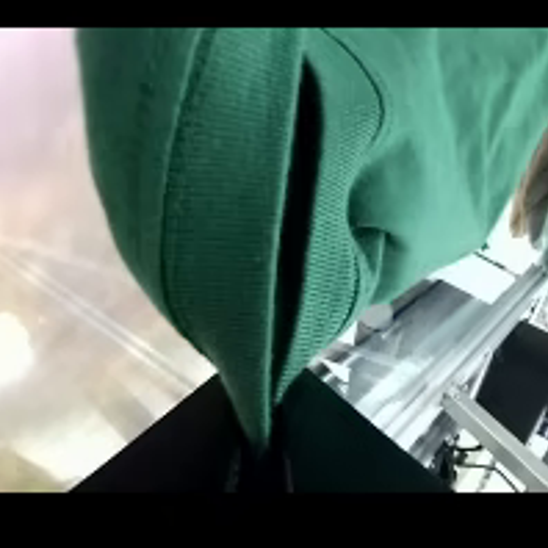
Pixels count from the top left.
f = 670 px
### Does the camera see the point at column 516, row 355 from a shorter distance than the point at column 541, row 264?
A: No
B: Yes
B

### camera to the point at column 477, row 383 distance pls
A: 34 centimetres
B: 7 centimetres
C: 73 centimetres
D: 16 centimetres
C

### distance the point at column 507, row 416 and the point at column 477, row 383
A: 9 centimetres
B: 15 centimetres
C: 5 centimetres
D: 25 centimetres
C

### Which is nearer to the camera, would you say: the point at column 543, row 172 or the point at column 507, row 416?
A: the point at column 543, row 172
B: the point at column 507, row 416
B

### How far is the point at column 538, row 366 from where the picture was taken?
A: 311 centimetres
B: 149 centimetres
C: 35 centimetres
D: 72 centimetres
D

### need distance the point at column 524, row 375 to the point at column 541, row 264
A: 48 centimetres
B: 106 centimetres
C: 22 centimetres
C

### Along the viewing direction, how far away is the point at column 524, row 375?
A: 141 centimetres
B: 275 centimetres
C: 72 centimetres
C

